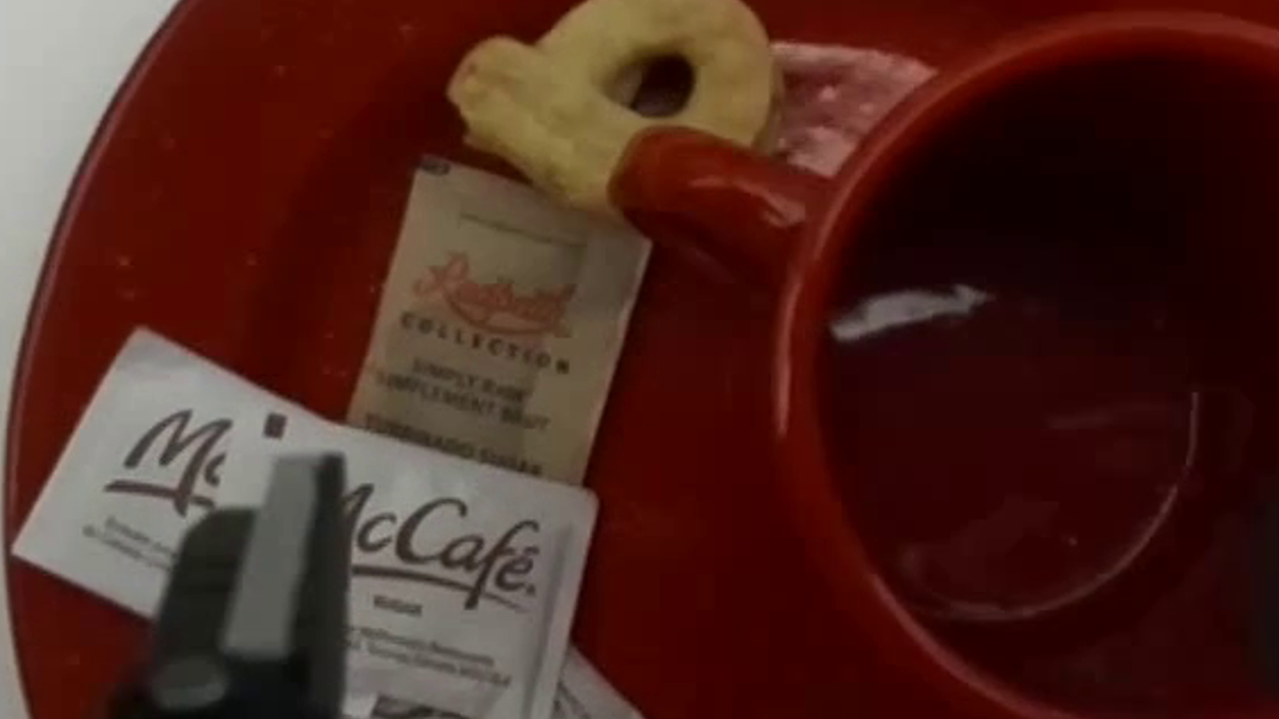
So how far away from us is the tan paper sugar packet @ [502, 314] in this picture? 28.0 centimeters.
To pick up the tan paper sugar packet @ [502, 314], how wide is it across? 4.2 centimeters.
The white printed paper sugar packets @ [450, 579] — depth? 26.8 centimeters.
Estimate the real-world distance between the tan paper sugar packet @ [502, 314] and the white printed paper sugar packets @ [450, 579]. 4.5 centimeters.
